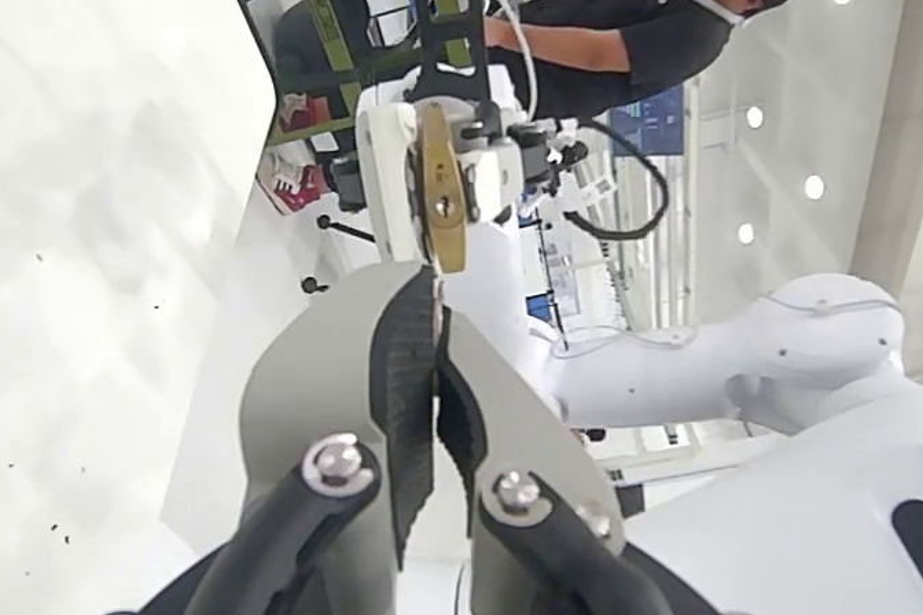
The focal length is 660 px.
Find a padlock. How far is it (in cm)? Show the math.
Pixel: (441, 202)
Edges: (434, 102), (451, 272)
Size in pixels = √((451 - 434)² + (272 - 102)²) = 171 px
True size ≈ 5.5 cm
Distance from the camera = focal length · true size / size in pixels = 660 · 5.5 / 171 = 21.2 cm
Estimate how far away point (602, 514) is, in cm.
8.9
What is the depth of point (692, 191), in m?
5.432
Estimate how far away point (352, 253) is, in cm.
310.6
